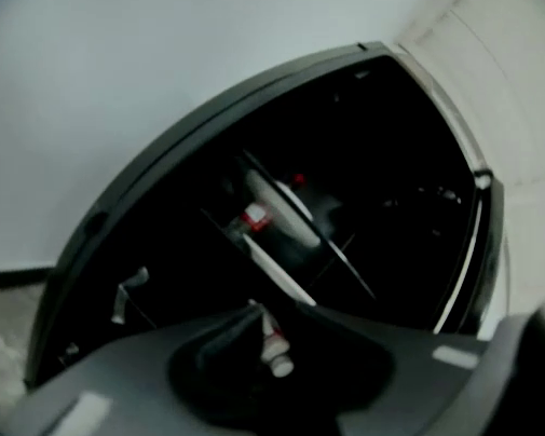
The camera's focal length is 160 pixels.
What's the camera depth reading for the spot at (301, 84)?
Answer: around 0.133 m
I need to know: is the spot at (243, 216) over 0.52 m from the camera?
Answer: no
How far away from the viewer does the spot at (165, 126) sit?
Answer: around 0.374 m
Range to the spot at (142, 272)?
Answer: around 0.187 m
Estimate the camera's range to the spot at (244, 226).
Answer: around 0.365 m
